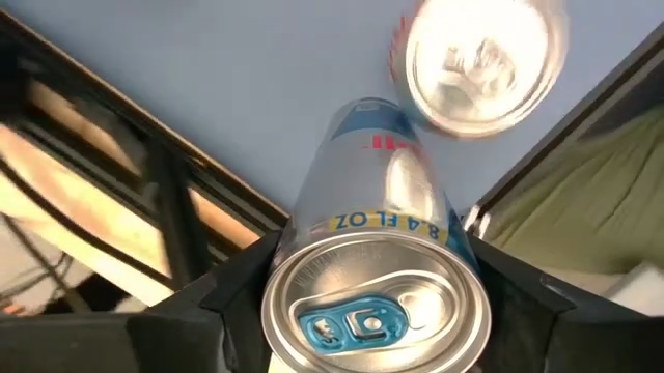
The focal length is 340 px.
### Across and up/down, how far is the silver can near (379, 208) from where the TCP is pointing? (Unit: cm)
Along its own axes, the gripper should go toward the silver can near (379, 208) by 0.0 cm right and 2.4 cm up.

